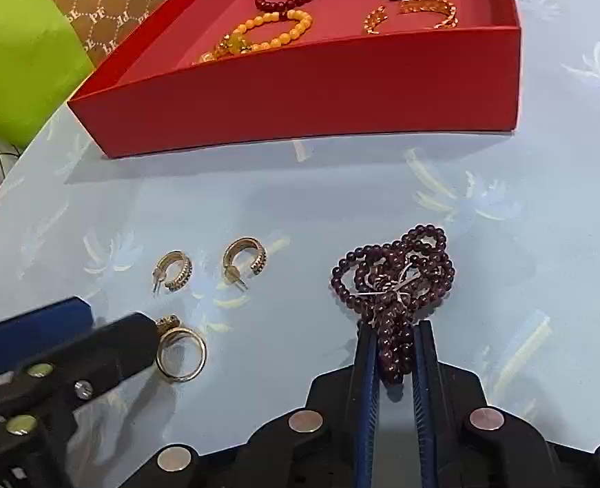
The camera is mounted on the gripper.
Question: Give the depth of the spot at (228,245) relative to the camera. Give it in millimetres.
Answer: Around 177 millimetres

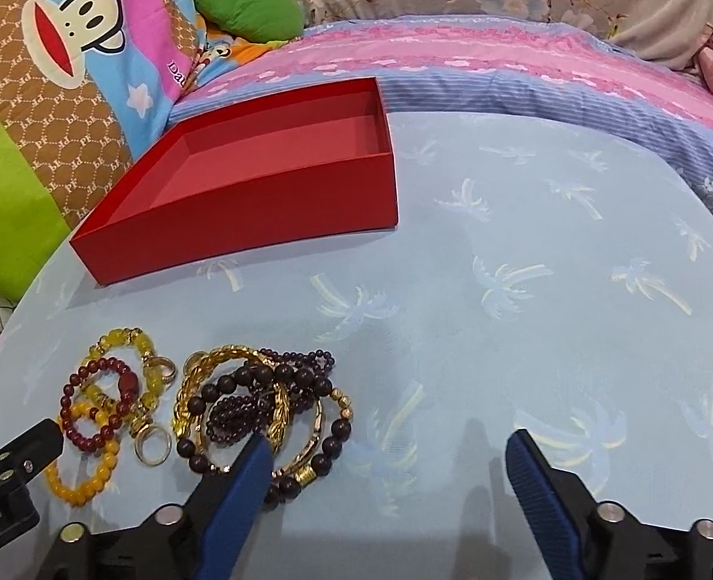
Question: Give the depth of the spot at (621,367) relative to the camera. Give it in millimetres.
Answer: Around 138 millimetres

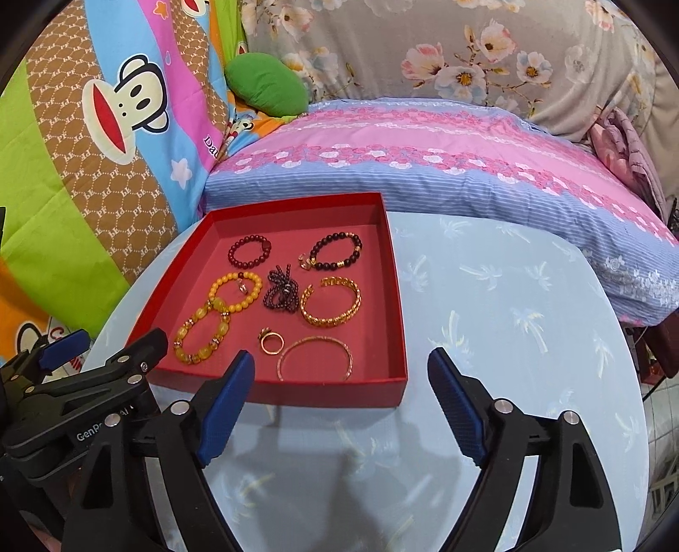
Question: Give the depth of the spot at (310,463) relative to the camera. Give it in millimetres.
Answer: Around 153 millimetres

